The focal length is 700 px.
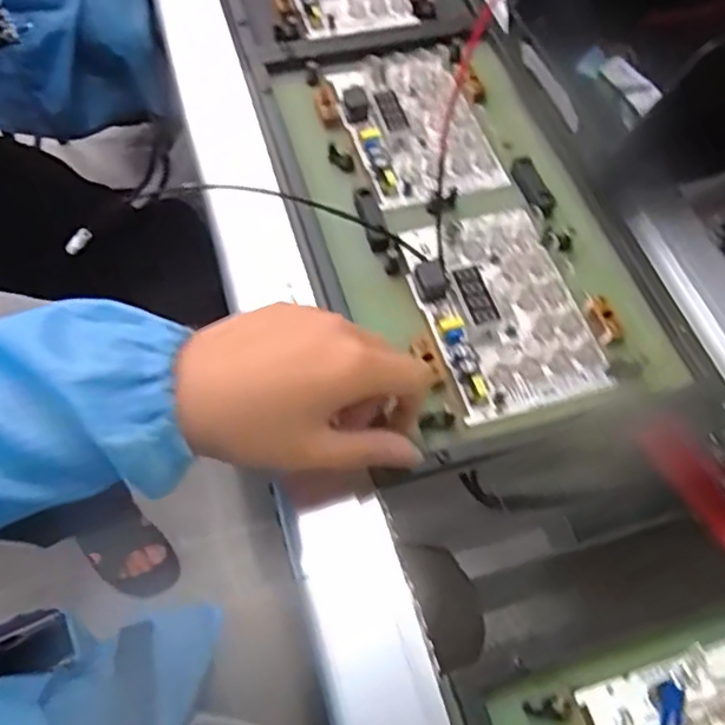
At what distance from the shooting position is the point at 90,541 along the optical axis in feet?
3.364

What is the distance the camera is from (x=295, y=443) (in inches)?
11.88

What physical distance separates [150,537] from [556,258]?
2.737 feet

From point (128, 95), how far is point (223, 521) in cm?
64.1

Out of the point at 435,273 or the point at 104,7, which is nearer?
the point at 435,273

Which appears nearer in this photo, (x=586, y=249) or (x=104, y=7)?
(x=586, y=249)

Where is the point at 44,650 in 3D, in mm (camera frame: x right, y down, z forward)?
(-220, 199, 487)

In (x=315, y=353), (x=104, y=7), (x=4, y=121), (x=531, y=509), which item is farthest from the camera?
(x=4, y=121)

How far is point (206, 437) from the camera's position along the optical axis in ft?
0.973

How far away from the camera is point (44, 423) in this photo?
28.4 centimetres

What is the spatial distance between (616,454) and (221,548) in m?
0.627

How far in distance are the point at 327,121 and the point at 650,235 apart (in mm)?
225

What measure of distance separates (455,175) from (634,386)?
1.269 feet

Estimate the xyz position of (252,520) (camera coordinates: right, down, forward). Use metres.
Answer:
(-0.174, 0.248, 1.109)

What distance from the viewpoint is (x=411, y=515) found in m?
0.781

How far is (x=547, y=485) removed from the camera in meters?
0.765

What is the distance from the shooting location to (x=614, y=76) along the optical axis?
1.638 ft

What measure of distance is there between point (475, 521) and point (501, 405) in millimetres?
424

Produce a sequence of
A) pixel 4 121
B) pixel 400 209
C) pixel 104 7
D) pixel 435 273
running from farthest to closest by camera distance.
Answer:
1. pixel 4 121
2. pixel 104 7
3. pixel 400 209
4. pixel 435 273

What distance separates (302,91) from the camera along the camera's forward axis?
1.664ft

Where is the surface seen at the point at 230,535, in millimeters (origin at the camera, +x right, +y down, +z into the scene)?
(-206, 270, 1099)

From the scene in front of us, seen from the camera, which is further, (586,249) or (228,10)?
(228,10)

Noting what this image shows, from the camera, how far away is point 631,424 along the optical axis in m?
0.735
